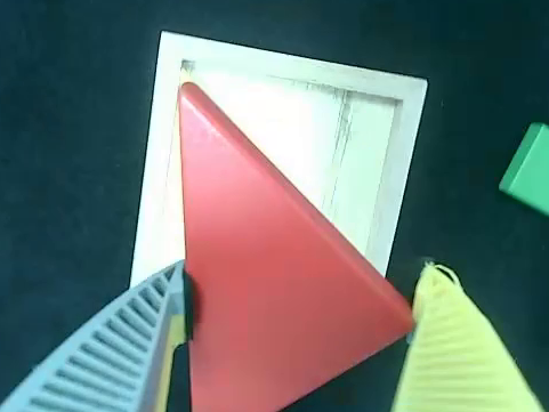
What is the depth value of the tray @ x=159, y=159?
8.6 inches
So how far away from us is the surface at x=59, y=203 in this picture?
8.6 inches
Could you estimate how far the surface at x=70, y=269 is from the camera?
8.9 inches
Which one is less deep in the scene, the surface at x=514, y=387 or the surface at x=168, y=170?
the surface at x=514, y=387
